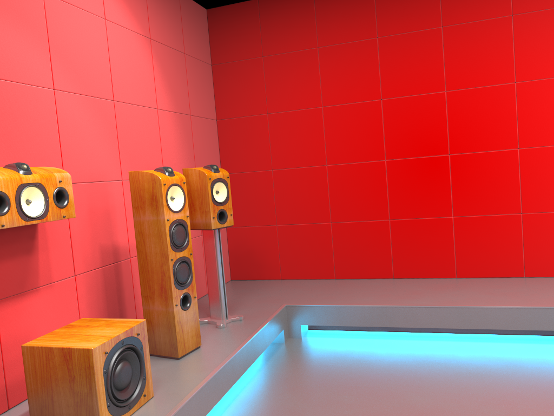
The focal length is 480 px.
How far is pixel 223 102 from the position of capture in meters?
4.39

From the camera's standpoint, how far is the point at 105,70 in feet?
9.67

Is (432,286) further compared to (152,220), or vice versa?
(432,286)

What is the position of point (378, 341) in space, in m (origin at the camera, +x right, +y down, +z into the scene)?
(0.70, 0.92, 3.33)

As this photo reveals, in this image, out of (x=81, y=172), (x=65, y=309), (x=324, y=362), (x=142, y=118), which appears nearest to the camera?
(x=65, y=309)

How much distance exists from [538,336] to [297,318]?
5.30 ft

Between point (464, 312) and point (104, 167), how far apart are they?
2459 mm

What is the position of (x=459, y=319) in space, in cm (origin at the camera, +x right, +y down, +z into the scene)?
(120, 73, 316)

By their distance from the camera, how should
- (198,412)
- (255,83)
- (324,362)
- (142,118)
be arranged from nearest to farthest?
(198,412), (324,362), (142,118), (255,83)

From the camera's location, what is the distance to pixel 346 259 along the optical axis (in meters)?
4.17

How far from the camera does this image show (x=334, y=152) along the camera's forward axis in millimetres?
4116

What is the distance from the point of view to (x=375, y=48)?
12.9ft

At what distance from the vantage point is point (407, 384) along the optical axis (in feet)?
8.68

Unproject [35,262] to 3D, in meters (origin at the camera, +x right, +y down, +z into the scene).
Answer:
(-1.18, 0.27, 2.35)

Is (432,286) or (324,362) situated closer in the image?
(324,362)

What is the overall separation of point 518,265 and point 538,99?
1266 mm

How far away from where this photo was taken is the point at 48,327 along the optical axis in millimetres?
2411

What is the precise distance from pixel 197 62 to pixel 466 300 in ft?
9.37

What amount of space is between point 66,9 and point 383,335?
2.89m

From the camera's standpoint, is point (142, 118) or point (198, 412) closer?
point (198, 412)

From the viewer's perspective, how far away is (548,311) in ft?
9.79

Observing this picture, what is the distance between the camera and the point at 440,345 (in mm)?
3154

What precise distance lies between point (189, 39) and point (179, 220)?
2013mm
